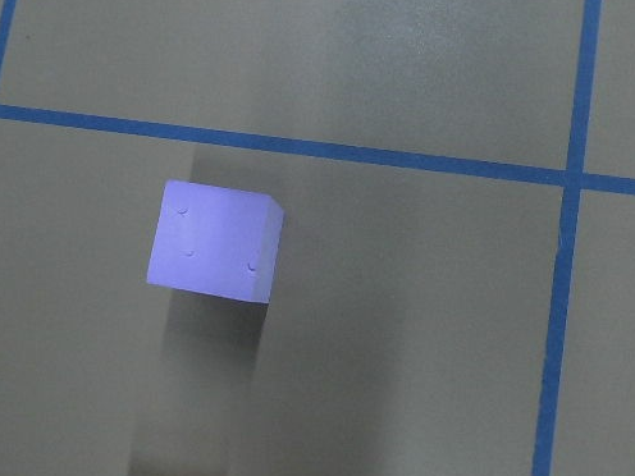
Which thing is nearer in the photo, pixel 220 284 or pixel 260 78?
pixel 220 284

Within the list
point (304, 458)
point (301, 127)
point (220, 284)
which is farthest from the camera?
point (301, 127)

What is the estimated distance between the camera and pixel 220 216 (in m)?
0.325

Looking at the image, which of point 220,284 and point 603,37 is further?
point 603,37

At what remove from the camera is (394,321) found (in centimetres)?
37.0

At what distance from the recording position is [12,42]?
0.415 m

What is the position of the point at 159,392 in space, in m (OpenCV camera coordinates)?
(-0.102, 0.100, 0.378)

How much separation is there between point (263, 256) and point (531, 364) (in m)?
0.173

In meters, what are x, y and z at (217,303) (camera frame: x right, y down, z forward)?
(-0.065, 0.043, 0.381)

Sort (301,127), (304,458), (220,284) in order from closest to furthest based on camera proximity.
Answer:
1. (220,284)
2. (304,458)
3. (301,127)

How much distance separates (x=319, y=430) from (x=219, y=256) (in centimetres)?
12.9

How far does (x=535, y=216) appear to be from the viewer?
0.370 metres

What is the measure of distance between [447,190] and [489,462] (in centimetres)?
16.5

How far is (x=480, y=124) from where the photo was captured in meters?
0.379

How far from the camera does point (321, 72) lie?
392 millimetres

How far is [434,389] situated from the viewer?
1.194 ft

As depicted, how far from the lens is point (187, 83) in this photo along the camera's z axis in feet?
1.311

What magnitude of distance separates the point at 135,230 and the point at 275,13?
176 mm

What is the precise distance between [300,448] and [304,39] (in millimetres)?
266

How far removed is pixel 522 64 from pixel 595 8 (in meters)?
0.058

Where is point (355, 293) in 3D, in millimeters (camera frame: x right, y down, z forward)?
(24, 35, 374)

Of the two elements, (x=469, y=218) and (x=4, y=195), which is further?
(x=4, y=195)

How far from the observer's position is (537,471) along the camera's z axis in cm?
35.4
